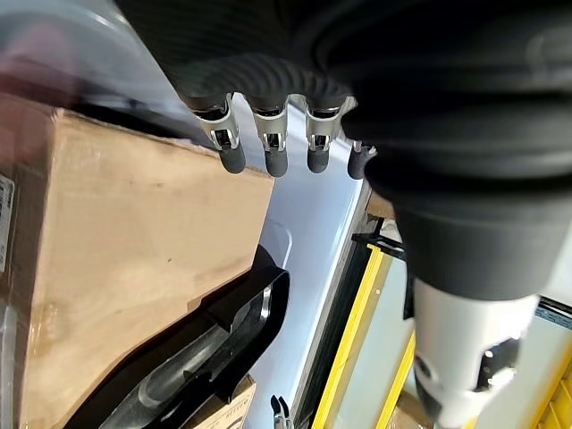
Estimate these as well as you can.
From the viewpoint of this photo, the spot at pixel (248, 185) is 13.2 inches away.
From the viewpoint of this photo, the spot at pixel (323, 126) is 5.6 inches away.
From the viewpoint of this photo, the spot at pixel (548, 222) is 1.9 inches away.
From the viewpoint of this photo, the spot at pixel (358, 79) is 2.2 inches away.
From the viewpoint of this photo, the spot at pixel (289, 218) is 18.0 inches away.
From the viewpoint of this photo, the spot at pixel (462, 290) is 2.4 inches away.
